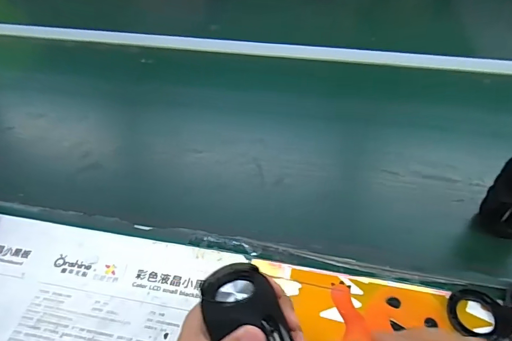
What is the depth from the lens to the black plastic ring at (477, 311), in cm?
43.2
